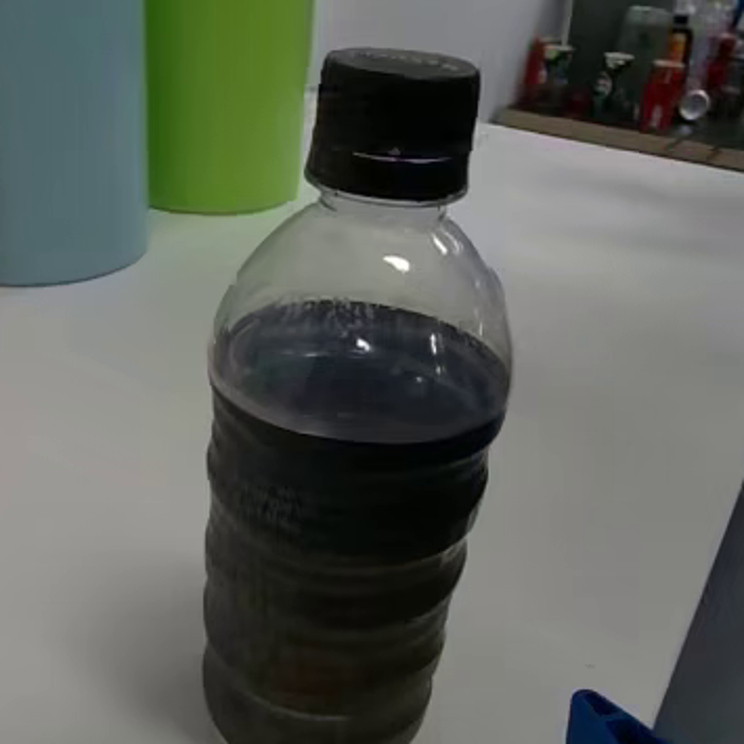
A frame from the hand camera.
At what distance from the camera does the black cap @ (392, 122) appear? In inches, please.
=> 5.7 in
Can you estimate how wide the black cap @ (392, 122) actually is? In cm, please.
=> 2.9 cm
